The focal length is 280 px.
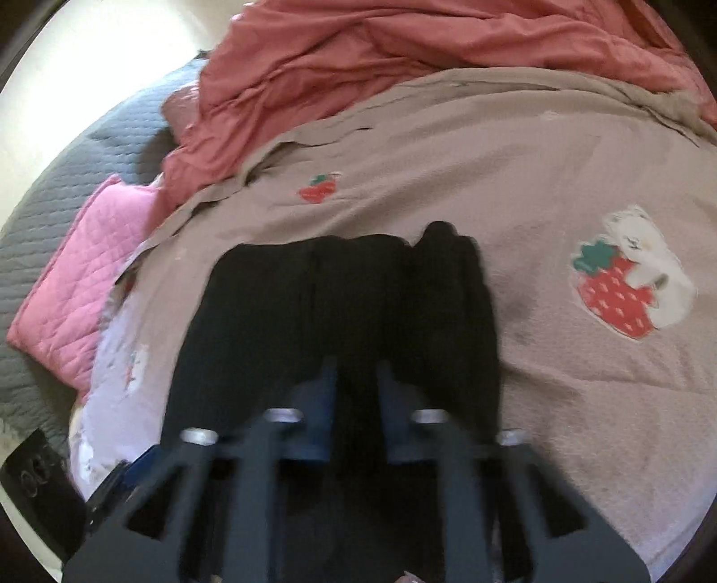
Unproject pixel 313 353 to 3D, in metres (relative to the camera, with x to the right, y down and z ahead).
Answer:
(-0.020, 0.027, 0.126)

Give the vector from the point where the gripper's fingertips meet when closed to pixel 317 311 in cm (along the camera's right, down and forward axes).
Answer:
(-2.0, -2.9, 0.7)

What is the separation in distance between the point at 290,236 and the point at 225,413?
0.19 metres

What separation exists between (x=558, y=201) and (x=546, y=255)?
0.169 ft

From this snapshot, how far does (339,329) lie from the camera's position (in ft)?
0.43

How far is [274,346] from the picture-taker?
0.436 ft

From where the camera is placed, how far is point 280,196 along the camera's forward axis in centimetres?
31.7

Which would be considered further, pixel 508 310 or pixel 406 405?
pixel 508 310

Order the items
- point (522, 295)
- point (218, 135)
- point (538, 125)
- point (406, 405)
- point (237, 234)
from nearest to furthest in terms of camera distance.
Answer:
point (406, 405) → point (522, 295) → point (538, 125) → point (237, 234) → point (218, 135)

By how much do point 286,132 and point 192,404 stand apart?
1.310 ft

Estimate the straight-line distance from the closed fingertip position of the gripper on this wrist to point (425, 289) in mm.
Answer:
53

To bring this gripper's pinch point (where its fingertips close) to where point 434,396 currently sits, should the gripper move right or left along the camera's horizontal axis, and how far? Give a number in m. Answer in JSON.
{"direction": "right", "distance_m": 0.033}

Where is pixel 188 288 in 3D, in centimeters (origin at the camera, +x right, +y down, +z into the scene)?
(-23.6, -0.9, 33.4)

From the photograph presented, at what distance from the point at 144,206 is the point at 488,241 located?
87.8 cm

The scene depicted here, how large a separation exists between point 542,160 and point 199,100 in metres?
0.68

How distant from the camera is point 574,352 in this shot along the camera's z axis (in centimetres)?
10.2

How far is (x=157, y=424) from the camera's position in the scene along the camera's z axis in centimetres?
22.1

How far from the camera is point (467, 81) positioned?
243 millimetres

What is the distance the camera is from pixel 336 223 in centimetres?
23.1

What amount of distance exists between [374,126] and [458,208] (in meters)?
0.21

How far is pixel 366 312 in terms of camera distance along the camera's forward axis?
133mm

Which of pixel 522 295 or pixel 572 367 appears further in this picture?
pixel 522 295

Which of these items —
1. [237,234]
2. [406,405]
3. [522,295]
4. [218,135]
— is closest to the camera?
[406,405]

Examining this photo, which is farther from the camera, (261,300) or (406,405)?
(261,300)

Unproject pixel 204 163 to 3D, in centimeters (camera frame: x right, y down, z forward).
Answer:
(-30.8, -26.7, 44.7)

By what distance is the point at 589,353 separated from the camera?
0.10m

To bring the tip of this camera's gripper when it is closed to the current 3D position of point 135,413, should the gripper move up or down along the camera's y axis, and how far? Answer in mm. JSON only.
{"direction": "down", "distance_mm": 126}
